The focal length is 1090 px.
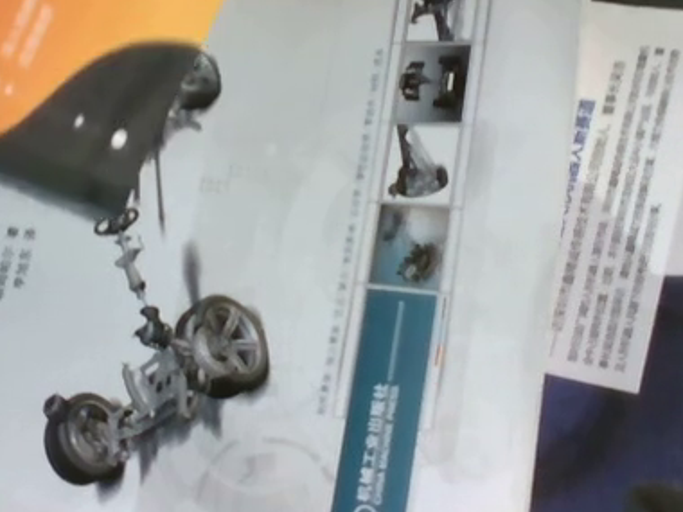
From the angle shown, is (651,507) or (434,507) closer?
(651,507)

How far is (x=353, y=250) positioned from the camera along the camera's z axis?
327 millimetres

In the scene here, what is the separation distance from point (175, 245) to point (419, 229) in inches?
3.00

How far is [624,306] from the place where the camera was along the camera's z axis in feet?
1.060

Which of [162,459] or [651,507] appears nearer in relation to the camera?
[651,507]

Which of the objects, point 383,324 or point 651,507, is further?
point 383,324

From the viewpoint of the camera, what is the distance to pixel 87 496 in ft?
1.050

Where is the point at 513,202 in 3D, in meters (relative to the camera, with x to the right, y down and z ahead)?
(0.049, -0.016, 0.320)

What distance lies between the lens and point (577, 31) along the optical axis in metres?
0.329

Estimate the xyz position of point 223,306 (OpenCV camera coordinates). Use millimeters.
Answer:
(-36, 15, 329)

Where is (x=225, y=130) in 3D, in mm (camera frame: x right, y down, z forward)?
(-37, -40, 346)

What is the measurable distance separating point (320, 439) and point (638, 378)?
9.2 centimetres

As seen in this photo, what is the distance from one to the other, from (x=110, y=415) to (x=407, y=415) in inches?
3.53

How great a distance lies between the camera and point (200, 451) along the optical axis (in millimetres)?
318

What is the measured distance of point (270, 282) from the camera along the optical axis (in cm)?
32.9

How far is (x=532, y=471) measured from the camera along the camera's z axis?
0.997 feet

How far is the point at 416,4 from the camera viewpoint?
34.2cm

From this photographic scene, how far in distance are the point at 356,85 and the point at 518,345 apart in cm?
9.5

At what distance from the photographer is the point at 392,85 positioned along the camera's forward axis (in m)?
0.338

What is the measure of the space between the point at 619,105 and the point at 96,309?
17.2 centimetres

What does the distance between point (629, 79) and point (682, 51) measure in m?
0.017
